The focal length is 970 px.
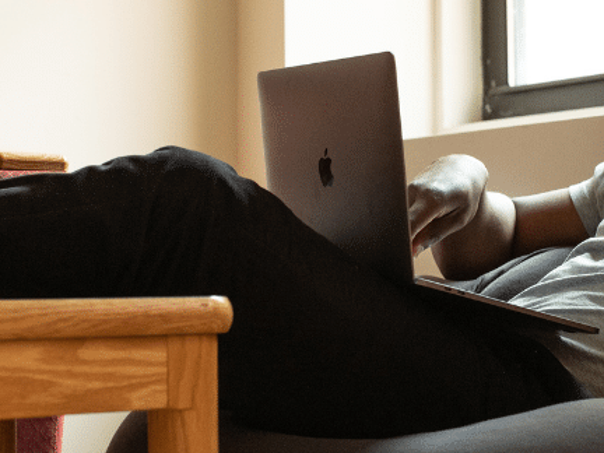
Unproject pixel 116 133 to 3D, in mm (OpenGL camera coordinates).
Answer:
(-468, 235, -2474)

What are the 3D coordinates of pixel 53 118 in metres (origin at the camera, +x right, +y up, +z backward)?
(-0.60, 0.26, -2.38)

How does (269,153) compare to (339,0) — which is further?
(339,0)

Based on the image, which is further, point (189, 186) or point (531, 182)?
point (531, 182)

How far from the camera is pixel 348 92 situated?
910 millimetres

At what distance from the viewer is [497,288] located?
4.36 feet

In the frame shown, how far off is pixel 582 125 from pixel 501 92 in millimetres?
706

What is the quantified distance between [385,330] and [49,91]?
168 centimetres

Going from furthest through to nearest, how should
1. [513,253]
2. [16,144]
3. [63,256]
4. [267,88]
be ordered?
[16,144] → [513,253] → [267,88] → [63,256]

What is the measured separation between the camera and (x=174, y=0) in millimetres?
2578

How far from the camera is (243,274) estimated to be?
0.83 m

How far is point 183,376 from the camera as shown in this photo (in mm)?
587

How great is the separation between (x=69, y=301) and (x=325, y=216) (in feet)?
1.48

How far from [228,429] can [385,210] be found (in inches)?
11.8

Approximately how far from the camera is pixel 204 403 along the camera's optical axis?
59 centimetres

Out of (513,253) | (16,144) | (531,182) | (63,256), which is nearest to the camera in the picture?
(63,256)

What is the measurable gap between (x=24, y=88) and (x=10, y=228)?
1707 mm

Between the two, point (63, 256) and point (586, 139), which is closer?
point (63, 256)

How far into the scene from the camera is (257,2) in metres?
2.55

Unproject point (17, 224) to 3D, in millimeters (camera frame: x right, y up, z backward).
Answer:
(-215, 2, -742)

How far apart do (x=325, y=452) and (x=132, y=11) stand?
6.17ft

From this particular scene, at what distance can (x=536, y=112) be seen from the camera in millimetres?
2274

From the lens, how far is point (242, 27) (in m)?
2.64
